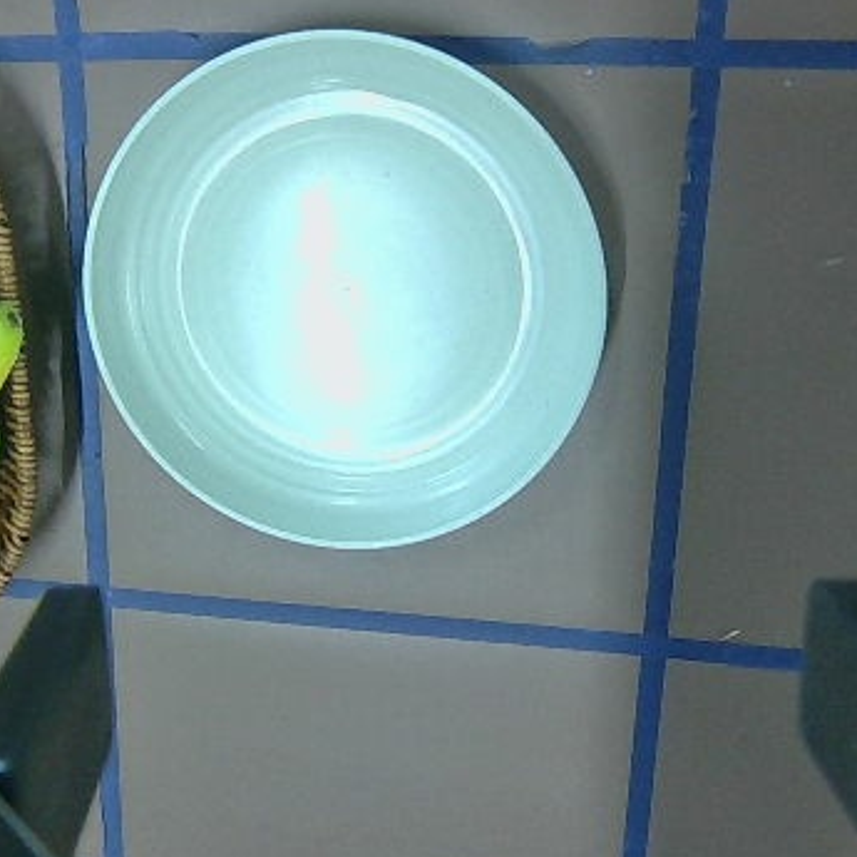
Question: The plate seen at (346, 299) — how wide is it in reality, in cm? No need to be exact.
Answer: 20 cm

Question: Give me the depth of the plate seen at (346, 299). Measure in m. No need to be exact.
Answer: 0.45 m

